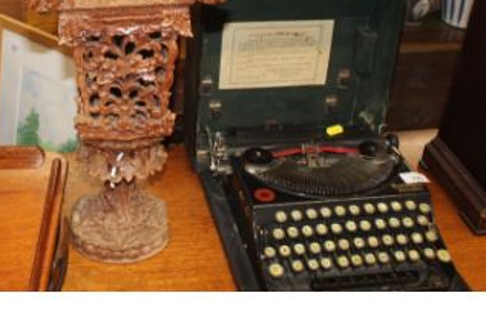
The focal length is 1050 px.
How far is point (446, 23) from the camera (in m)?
1.75
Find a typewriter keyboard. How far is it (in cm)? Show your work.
Pixel: (353, 244)
Endpoints: (256, 243), (445, 247)
Apparent span = √((445 - 256)² + (247 - 243)²) = 189 px
Physical span ≈ 25.1 cm
Distance from the camera = focal length × physical span / apparent span = 1050 × 25.1 / 189 = 139.4 cm
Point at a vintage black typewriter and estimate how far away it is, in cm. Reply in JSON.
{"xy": [310, 132], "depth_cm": 157.4}
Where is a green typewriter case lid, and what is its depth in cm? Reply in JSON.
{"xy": [295, 51], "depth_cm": 156.1}
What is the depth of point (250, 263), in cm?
140.3
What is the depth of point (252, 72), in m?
1.56
